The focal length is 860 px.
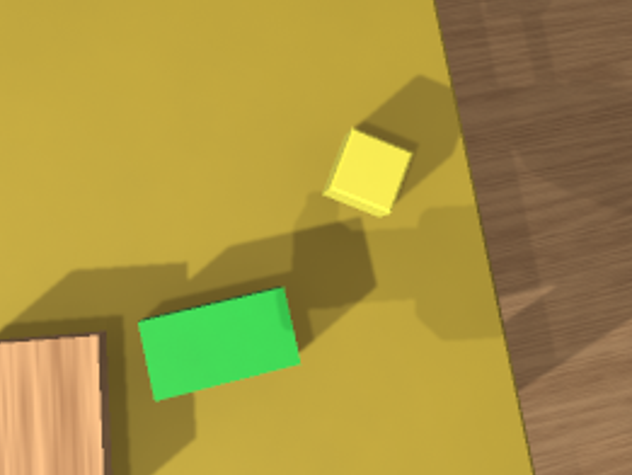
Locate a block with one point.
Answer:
(366,173)

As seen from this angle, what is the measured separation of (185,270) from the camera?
34.4cm

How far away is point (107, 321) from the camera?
34.0 cm

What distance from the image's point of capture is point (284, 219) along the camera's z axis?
0.349m

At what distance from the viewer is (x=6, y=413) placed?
1.019 feet

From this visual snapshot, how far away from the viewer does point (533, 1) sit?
1340 millimetres

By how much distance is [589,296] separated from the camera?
1.332 meters

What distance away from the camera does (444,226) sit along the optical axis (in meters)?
0.356

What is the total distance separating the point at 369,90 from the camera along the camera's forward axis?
35.5 centimetres
